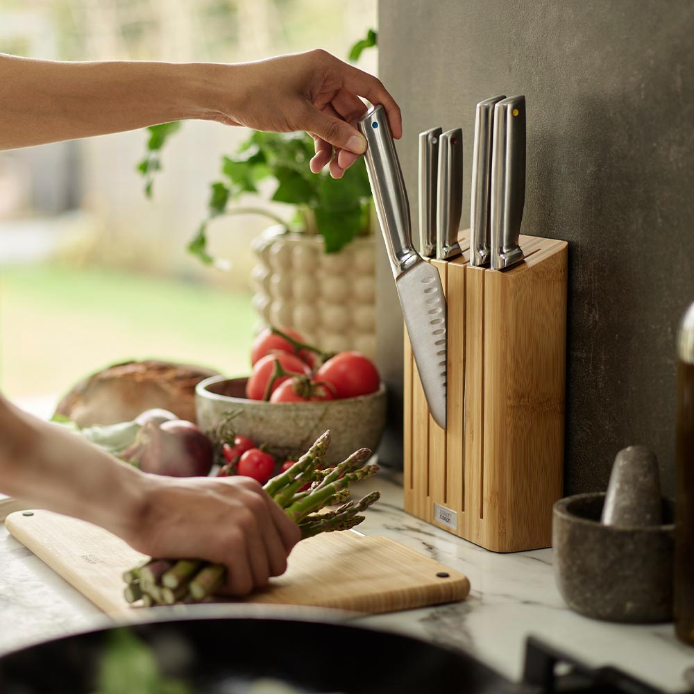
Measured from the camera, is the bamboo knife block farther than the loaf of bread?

no

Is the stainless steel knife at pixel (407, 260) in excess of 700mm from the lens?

yes

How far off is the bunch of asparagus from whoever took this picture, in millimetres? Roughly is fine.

It's 1152mm away.

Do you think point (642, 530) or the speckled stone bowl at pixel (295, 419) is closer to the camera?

Point (642, 530).

